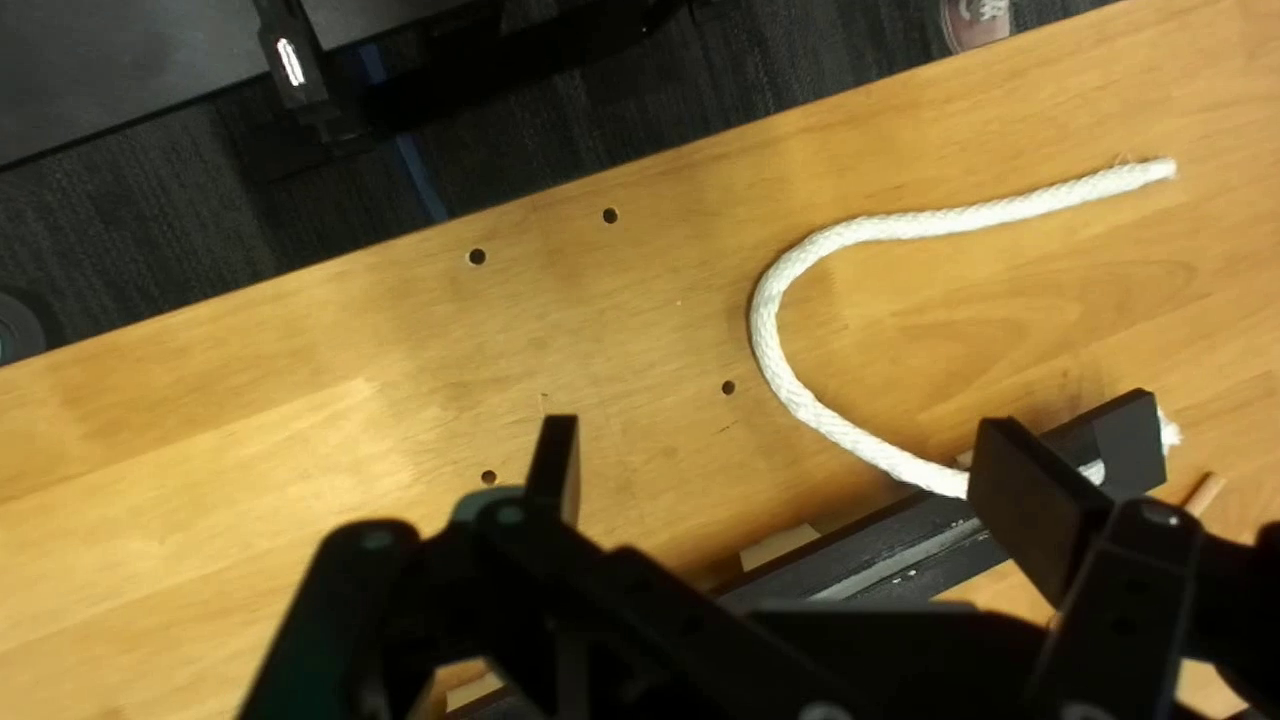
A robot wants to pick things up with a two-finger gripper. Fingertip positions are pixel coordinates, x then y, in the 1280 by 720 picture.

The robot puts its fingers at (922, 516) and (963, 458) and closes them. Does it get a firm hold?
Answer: No

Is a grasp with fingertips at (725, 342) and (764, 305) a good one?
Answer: No

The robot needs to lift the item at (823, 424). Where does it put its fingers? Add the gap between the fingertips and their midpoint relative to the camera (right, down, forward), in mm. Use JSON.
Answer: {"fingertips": [[807, 445], [846, 399]], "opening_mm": 39, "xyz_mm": [120, 39, 482]}

